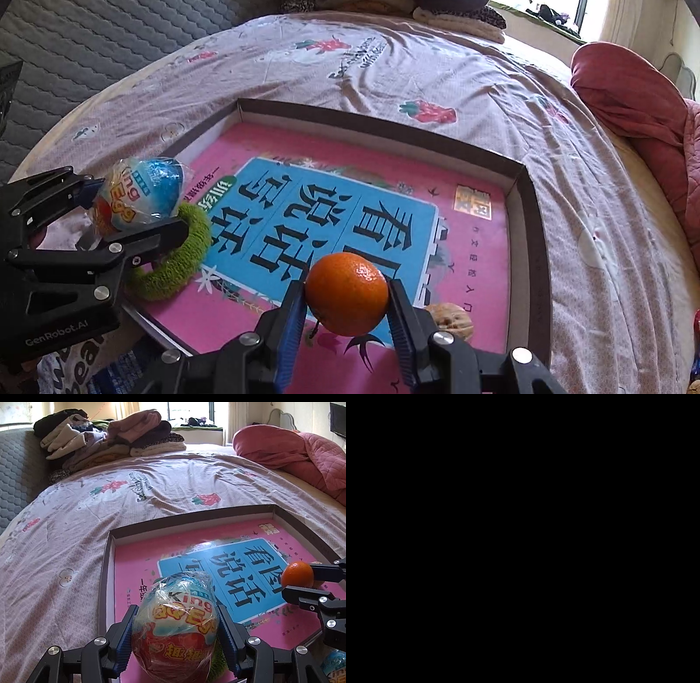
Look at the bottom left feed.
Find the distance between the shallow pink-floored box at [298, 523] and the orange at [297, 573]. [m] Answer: 0.156 m.
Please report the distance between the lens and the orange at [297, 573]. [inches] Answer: 5.0 in.
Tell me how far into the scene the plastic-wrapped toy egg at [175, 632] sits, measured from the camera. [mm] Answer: 75 mm.
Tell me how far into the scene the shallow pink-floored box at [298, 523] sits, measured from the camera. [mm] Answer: 230 mm.
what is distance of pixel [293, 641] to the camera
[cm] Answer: 10.8 cm.
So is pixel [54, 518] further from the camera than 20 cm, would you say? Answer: Yes.
